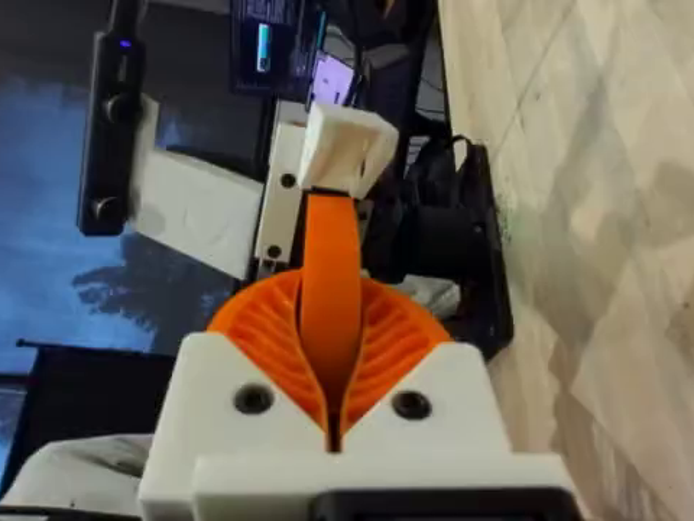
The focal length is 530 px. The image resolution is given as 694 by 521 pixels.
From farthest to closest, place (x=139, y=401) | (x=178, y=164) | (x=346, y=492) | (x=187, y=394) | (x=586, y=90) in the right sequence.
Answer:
1. (x=139, y=401)
2. (x=586, y=90)
3. (x=178, y=164)
4. (x=187, y=394)
5. (x=346, y=492)

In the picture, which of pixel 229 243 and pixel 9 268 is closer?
pixel 229 243

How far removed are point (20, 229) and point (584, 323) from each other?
2233 mm

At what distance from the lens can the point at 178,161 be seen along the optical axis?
0.297m

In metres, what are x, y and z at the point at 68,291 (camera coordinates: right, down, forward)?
(-1.086, 0.122, 2.017)

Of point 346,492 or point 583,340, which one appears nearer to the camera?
point 346,492

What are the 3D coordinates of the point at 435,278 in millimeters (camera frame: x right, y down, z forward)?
(80, 16, 485)

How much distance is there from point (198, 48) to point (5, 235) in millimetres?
1134

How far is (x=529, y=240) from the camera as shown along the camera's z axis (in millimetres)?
388

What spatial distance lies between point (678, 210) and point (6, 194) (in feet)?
7.719

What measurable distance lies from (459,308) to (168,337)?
179.5cm

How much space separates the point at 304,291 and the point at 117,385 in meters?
1.645

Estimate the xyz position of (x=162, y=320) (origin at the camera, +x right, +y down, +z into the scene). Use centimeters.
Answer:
(-73.3, 23.9, 207.4)

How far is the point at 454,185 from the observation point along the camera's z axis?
509mm

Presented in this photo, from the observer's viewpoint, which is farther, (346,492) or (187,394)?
(187,394)

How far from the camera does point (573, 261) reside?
13.08 inches

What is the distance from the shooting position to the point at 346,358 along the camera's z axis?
0.543 ft

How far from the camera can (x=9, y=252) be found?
1998mm

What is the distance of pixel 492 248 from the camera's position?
1.401 ft

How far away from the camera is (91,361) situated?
1628 mm

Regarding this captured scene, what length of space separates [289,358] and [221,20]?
8.393 ft

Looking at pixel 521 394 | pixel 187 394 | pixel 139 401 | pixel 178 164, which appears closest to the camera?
pixel 187 394

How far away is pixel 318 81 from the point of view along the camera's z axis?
173.0cm
